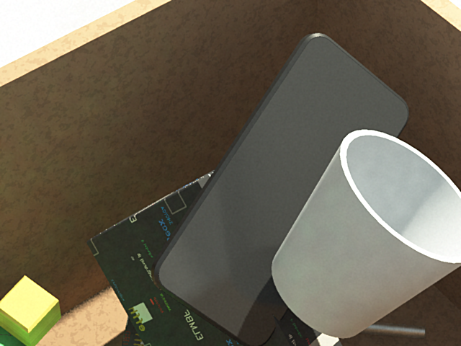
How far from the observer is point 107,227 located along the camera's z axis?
0.729m

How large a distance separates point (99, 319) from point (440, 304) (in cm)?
22.3

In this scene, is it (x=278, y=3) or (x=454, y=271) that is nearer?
(x=278, y=3)

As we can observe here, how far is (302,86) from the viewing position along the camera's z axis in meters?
0.592

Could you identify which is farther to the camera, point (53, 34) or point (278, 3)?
point (53, 34)

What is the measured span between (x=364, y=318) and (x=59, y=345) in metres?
0.264

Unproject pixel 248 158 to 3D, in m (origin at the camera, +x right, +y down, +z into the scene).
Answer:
(0.009, -0.007, 0.584)

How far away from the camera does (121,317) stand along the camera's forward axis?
0.757m

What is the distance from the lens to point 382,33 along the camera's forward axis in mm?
675

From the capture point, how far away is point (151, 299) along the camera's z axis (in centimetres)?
63.8

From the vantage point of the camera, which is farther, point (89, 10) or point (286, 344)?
point (89, 10)

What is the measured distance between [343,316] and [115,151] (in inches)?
7.87

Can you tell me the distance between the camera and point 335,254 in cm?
52.9

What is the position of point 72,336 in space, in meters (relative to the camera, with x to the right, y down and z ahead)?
(-0.102, 0.106, 0.748)

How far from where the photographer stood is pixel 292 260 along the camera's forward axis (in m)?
0.552

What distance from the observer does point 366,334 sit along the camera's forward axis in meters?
0.747

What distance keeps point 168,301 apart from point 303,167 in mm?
108
